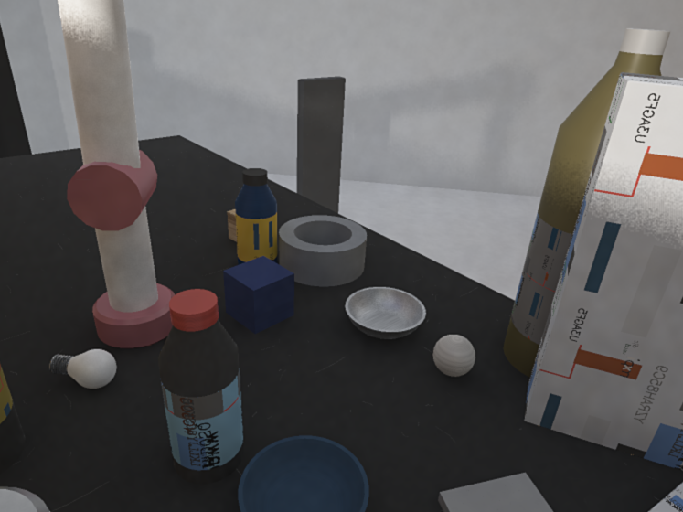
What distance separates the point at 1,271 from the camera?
2.001ft

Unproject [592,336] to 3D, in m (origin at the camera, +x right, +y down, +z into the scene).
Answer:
(0.192, 0.061, 0.376)

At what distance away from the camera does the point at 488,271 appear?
2444 millimetres

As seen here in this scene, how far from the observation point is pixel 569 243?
0.417 meters

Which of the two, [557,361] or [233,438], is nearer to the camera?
[233,438]

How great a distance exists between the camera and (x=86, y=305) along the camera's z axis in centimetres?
55.4

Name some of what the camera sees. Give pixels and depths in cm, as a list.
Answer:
- bottle (256, 218): 60.1 cm
- bowl (385, 312): 56.6 cm
- ball (453, 355): 45.8 cm

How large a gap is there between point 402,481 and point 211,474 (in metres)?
0.141

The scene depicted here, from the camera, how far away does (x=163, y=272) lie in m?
0.626

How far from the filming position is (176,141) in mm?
1170

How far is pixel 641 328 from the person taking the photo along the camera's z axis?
35.9 cm

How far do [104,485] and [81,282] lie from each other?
0.311m

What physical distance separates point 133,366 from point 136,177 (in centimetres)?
17.8

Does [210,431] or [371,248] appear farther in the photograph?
[371,248]

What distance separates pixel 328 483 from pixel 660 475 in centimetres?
26.2

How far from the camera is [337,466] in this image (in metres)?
0.366

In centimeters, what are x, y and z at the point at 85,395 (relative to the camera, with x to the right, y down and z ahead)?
(-22.4, 12.2, 43.3)

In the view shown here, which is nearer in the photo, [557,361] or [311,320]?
[557,361]
